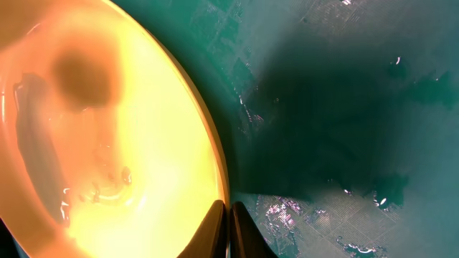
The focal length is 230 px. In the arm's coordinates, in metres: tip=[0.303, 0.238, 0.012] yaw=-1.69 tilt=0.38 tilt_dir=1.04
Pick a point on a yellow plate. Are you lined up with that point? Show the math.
Yellow plate: pixel (109, 133)
Spot straight below the gripper: (240, 190)
Error right in the image ≈ -0.079 m
Error up in the image ≈ 0.020 m
Image right, in the arm's axes = (cos(yaw), sin(yaw)) = (cos(-1.69), sin(-1.69)) = (-0.119, -0.993)
Image up, in the arm's axes = (-sin(yaw), cos(yaw)) = (0.993, -0.119)
Move = error right × image right + error up × image up = -0.079 × (-0.119, -0.993) + 0.020 × (0.993, -0.119) = (0.029, 0.076) m
Target = tip + move = (0.303, 0.238) + (0.029, 0.076) = (0.332, 0.314) m
Length of the move = √(0.029² + 0.076²) = 0.081 m
Lined up (within 0.02 m)? 0.081 ≥ 0.02, so no
